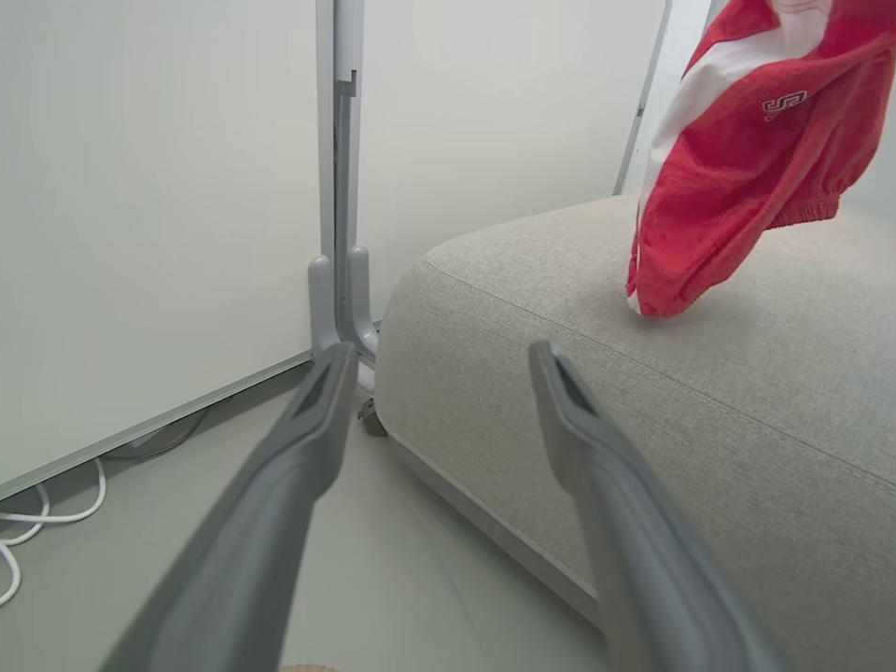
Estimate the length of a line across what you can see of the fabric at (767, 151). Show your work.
Real span ≈ 13.9 cm
Endpoints: (666, 116), (854, 181)
Span in the image = √((854 - 666)² + (181 - 116)²) = 199 px
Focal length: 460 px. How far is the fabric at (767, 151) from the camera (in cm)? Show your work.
Distance from the camera = focal length × real span / span in the image = 460 × 13.9 / 199 = 32.1 cm
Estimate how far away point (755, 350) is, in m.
0.34
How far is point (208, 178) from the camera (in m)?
0.53
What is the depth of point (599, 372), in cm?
35.7
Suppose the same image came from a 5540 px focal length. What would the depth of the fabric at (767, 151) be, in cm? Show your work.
Distance from the camera = focal length × real span / span in the image = 5540 × 13.9 / 199 = 387.0 cm
